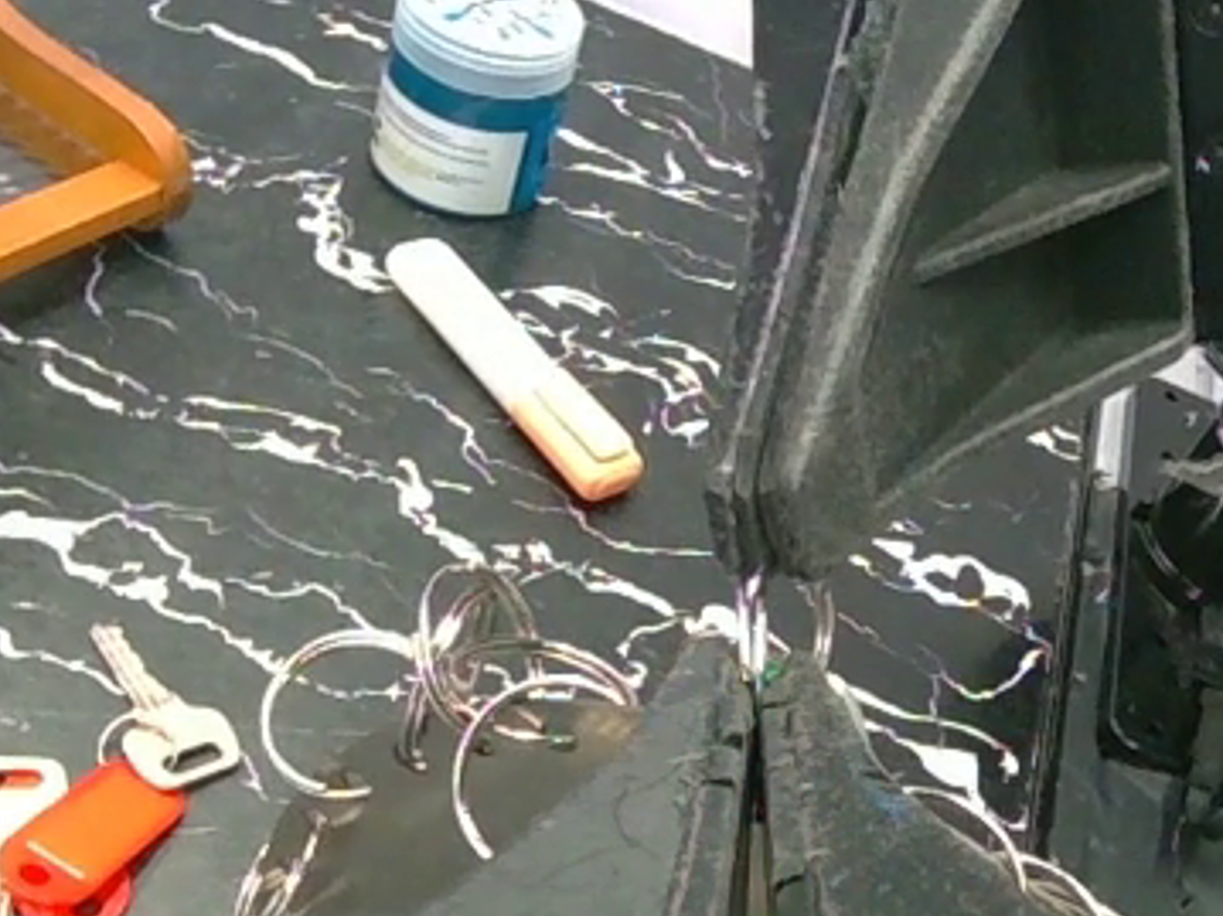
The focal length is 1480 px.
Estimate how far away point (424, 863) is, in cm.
34.4
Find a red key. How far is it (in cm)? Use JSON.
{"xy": [66, 856], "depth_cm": 31.4}
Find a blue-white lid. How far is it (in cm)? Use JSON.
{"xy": [488, 22], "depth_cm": 50.0}
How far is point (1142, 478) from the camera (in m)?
0.547
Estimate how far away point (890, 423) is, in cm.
15.8
